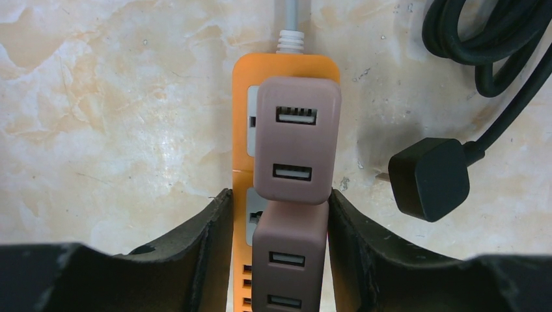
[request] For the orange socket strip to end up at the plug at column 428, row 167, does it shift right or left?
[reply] Right.
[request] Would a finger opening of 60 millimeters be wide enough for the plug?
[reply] Yes.
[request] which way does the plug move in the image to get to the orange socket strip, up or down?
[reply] Up.
